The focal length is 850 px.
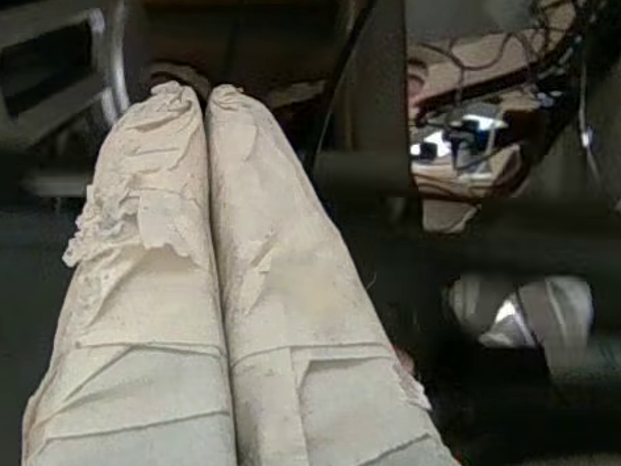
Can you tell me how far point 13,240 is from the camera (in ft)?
0.706

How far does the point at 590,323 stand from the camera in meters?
0.219

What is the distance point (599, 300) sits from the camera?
0.216 m

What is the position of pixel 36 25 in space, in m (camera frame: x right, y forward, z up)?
(-0.158, 0.465, 0.120)

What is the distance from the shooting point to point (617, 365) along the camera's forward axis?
0.720 ft

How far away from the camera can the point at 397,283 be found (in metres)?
0.217

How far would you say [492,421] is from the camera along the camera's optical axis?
0.211m

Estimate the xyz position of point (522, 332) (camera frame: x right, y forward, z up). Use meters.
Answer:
(0.049, 0.222, -0.023)

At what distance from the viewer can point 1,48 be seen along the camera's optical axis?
416mm

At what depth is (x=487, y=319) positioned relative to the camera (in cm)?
22.0

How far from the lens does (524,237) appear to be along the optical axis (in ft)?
0.699
